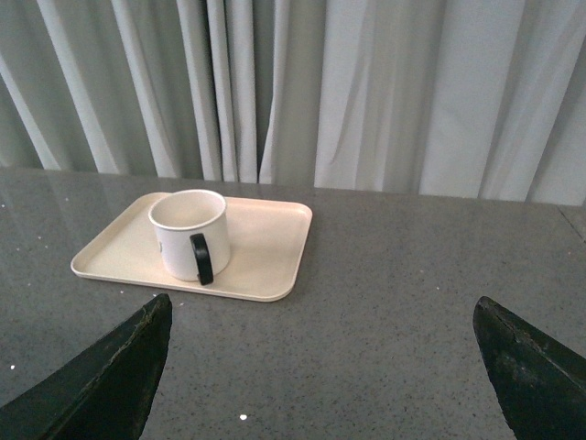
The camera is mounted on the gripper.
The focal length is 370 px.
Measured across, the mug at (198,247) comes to 8 cm.
